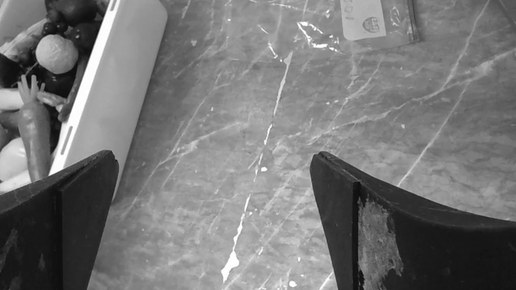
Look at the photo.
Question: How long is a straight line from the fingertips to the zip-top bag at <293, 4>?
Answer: 42.7 centimetres

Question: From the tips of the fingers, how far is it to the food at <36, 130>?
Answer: 40.9 centimetres

